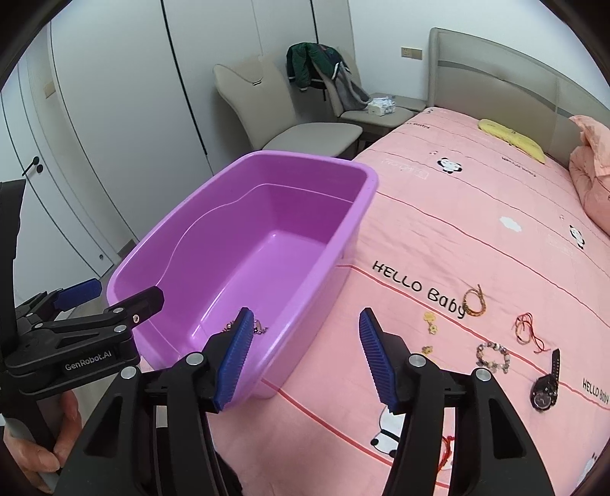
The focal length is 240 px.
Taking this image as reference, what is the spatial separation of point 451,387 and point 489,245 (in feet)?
1.741

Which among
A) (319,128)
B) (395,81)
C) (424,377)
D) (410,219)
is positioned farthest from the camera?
(395,81)

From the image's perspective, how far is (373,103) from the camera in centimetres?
105.3

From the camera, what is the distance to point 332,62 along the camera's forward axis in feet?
3.096

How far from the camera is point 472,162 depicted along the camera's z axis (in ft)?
2.221

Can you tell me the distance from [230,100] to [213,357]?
1032 mm

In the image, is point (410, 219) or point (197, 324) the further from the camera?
point (410, 219)

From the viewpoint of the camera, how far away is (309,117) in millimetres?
1416

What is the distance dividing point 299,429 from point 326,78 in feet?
4.835

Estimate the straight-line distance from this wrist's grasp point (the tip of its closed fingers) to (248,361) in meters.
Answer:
0.068

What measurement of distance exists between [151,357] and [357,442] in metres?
0.272

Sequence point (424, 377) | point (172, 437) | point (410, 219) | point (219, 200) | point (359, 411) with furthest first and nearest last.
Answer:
point (410, 219)
point (219, 200)
point (359, 411)
point (424, 377)
point (172, 437)

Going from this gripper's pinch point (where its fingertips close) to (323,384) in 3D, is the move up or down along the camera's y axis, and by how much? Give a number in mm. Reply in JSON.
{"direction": "down", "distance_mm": 142}

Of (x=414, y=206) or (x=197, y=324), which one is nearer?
(x=197, y=324)

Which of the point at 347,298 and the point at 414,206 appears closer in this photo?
the point at 347,298

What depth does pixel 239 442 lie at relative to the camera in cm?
25.6

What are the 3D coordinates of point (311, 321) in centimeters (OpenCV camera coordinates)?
(0.7, 7.6, 28.7)

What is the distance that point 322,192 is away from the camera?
38.6cm

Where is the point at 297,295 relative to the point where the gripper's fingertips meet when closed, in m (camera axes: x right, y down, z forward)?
(-0.008, -0.007, 0.066)

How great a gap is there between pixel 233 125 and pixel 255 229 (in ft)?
2.937

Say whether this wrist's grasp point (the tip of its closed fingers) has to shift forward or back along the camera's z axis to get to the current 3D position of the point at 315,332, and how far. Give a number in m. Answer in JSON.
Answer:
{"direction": "forward", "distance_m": 0.202}

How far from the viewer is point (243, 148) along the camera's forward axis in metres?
1.157

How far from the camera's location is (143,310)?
0.120 m

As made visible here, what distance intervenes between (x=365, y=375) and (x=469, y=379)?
27.3 centimetres

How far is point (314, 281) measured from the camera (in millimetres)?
204

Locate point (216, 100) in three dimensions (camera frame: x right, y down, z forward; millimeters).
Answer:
(-435, -778, 882)

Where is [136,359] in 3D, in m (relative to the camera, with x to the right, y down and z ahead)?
(-0.085, 0.050, 0.087)
